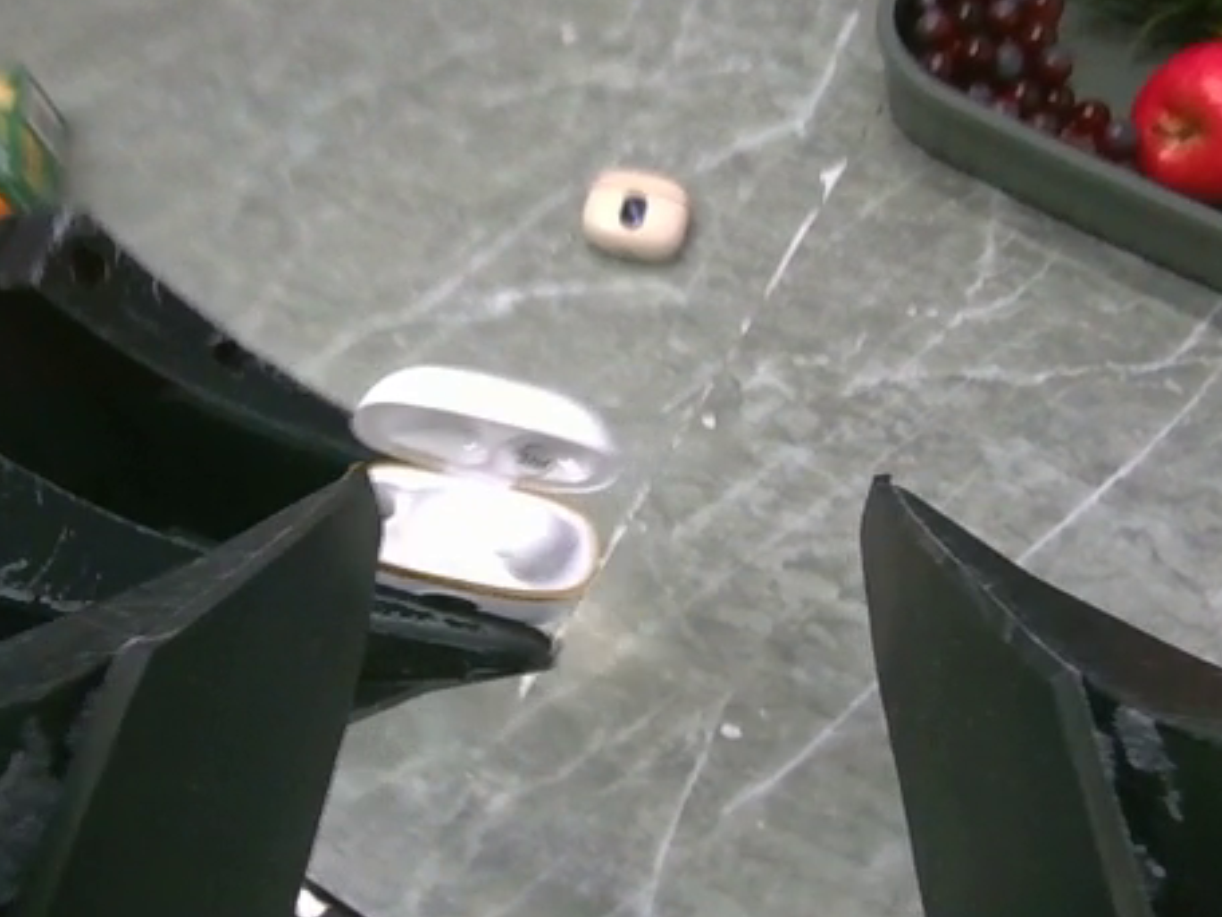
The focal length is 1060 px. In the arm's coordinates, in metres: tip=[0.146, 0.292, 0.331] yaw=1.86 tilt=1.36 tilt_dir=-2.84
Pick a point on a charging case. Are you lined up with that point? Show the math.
Charging case: at (486, 451)
Going straight down, the gripper lands at: (666, 786)
Error right in the picture ≈ -0.031 m
Error up in the picture ≈ 0.034 m
Picture right, in the arm's axes = (cos(yaw), sin(yaw)) = (cos(1.86), sin(1.86)) = (-0.285, 0.958)
Picture up, in the arm's axes = (-sin(yaw), cos(yaw)) = (-0.958, -0.285)
Move = error right × picture right + error up × picture up = -0.031 × (-0.285, 0.958) + 0.034 × (-0.958, -0.285) = (-0.024, -0.039) m
Goal = tip + move = (0.146, 0.292) + (-0.024, -0.039) = (0.122, 0.253) m
Length of the move = √((-0.024)² + (-0.039)²) = 0.046 m
Lined up (within 0.02 m)? 0.046 ≥ 0.02, so no
